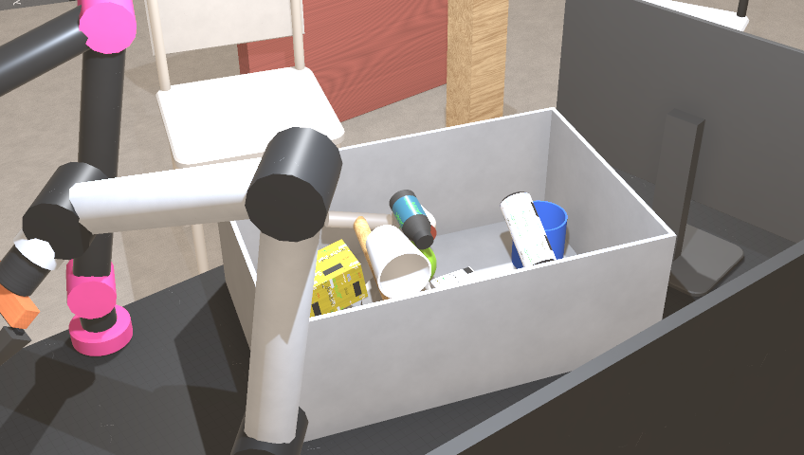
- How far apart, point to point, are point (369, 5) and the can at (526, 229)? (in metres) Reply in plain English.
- Going straight from point (369, 5) to the can at (526, 229) covers 1.99m.
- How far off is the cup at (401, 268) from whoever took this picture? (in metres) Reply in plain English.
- The cup at (401, 268) lies at roughly 1.66m from the camera.
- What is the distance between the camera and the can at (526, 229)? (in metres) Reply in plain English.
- The z-distance from the camera to the can at (526, 229) is 1.73m.
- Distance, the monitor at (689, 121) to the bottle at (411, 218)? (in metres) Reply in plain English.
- Measured point to point, the monitor at (689, 121) and the bottle at (411, 218) are 0.47m apart.
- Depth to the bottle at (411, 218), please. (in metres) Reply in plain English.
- The bottle at (411, 218) has a depth from the camera of 1.68m.
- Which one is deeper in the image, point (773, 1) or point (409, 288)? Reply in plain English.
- Between point (409, 288) and point (773, 1), the greater distance from the camera belongs to point (773, 1).
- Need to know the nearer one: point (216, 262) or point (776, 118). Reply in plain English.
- Of point (776, 118) and point (216, 262), the one nearer the lens is point (776, 118).
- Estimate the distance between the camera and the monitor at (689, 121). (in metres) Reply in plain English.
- The estimated depth of the monitor at (689, 121) from the camera is 1.71m.
